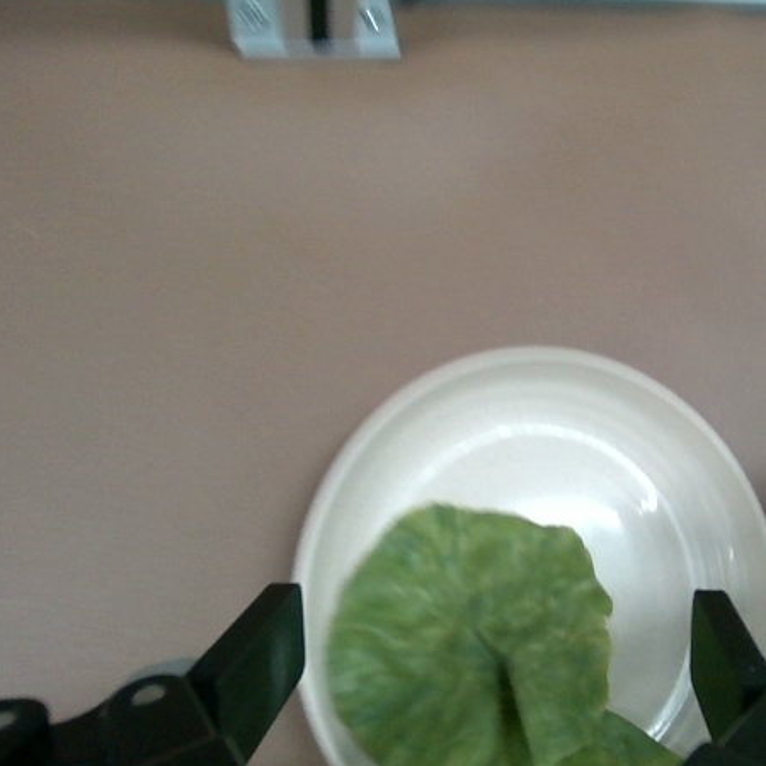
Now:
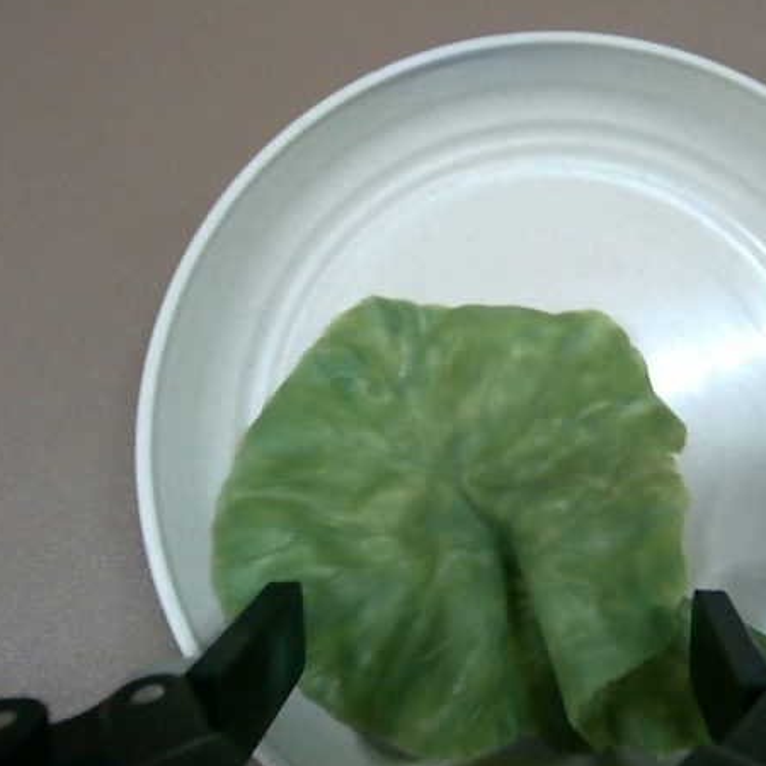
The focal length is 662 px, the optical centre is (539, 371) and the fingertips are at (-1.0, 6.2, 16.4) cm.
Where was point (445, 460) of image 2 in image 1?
[467, 611]
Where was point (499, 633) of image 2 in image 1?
[497, 725]
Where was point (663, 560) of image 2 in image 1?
[596, 685]
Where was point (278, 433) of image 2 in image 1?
[364, 586]
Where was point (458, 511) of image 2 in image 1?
[474, 645]
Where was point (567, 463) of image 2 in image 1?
[542, 619]
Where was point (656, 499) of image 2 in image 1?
[594, 646]
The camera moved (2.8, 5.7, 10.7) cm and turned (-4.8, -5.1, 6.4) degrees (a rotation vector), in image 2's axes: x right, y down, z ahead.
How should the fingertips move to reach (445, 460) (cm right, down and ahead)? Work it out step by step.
Match in image 1: (467, 611)
Lens distortion: small
Corrected for the turn = (467, 611) rotated by (4.8, 5.1, -6.4) degrees = (551, 552)
Disparity in x = 551 - 445 = 106 px
Pixels from centre = 551 - 539 = 12 px
Depth = (focal length * move right - pixels from centre * move ahead) / disparity = (662 * 2.8 - 12 * 10.7) / 106 = (1853.6 - 128.4) / 106 = 1725.2 / 106 = 16.3 cm
Right of the camera = (x - centre x) * depth / focal length = (445 - 539) * 16.3 / 662 = -2.3 cm
Down from the camera = (y - centre y) * depth / focal length = (460 - 371) * 16.3 / 662 = 2.2 cm
Offset = (right, down, depth) - fingertips = (-2.3, 2.2, 16.3) - (-1.0, 6.2, 16.4) = (-1.3, -4.0, -0.1) cm
If I closed now, would that point be between the fingertips? no
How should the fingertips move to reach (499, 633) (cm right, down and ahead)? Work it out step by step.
Match in image 1: (497, 725)
Lens distortion: small
Corrected for the turn = (497, 725) rotated by (4.8, 5.1, -6.4) degrees = (592, 656)
Disparity in x = 592 - 499 = 93 px
Pixels from centre = 592 - 539 = 53 px
Depth = (focal length * move right - pixels from centre * move ahead) / disparity = (662 * 2.8 - 53 * 10.7) / 93 = (1853.6 - 567.1) / 93 = 1286.5 / 93 = 13.8 cm
Right of the camera = (x - centre x) * depth / focal length = (499 - 539) * 13.8 / 662 = -0.8 cm
Down from the camera = (y - centre y) * depth / focal length = (633 - 371) * 13.8 / 662 = 5.5 cm
Offset = (right, down, depth) - fingertips = (-0.8, 5.5, 13.8) - (-1.0, 6.2, 16.4) = (0.2, -0.7, -2.6) cm
If I closed now, would that point be between the fingertips? maybe
